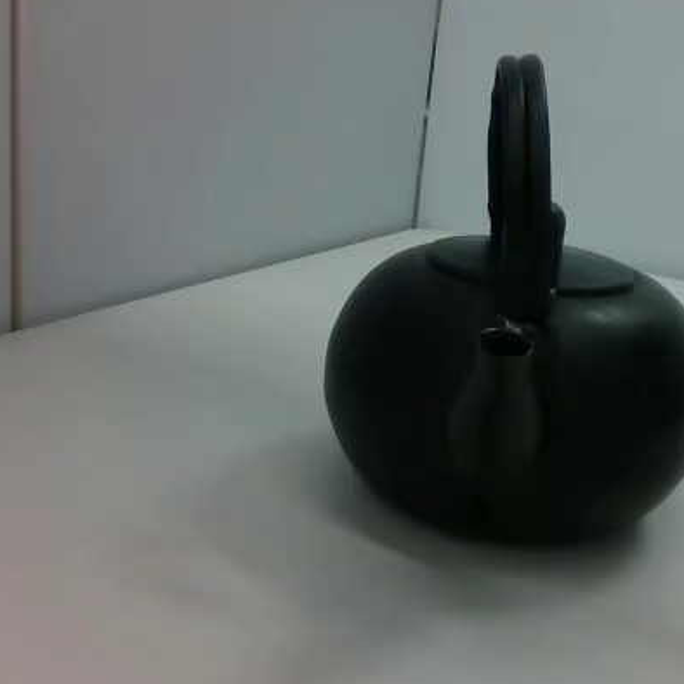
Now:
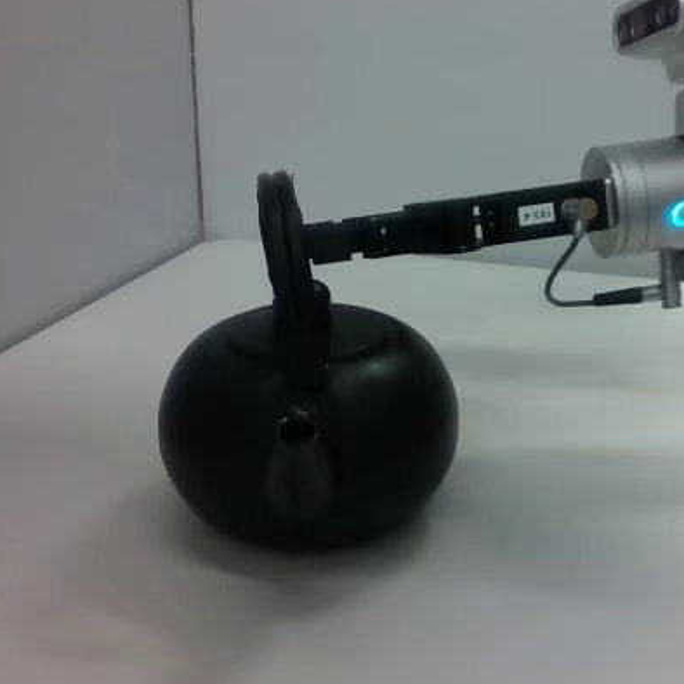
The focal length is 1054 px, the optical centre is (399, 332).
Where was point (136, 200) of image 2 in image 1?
[348, 166]
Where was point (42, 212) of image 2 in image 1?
[248, 150]
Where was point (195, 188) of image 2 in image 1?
[412, 171]
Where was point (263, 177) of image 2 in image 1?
[506, 59]
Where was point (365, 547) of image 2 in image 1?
[561, 551]
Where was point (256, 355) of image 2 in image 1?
[461, 273]
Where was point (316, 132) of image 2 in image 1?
[554, 123]
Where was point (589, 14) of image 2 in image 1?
out of view
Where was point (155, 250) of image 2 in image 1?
[359, 227]
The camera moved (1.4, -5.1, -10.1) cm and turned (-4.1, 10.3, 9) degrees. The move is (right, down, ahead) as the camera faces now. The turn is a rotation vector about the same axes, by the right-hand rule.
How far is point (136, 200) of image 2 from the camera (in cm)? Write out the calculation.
In image 1: (348, 166)
Lens distortion: small
With the camera's turn undone = (348, 166) rotated by (4.1, -10.3, -9) degrees = (120, 108)
Shift in y = 108 - 200 = -92 px
Pixels from centre = 108 - 332 = -224 px
Depth = (focal length × move down - pixels from centre × move ahead) / shift = (1054 × (-5.1) - (-224) × (-10.1)) / (-92) = (-5375.4 - 2262.4) / (-92) = -7637.8 / (-92) = 83.0 cm
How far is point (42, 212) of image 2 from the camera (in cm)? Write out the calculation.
In image 1: (248, 150)
Lens distortion: small
With the camera's turn undone = (248, 150) rotated by (4.1, -10.3, -9) degrees = (9, 104)
Shift in y = 104 - 212 = -108 px
Pixels from centre = 104 - 332 = -228 px
Depth = (focal length × move down - pixels from centre × move ahead) / shift = (1054 × (-5.1) - (-228) × (-10.1)) / (-108) = (-5375.4 - 2302.8) / (-108) = -7678.2 / (-108) = 71.1 cm
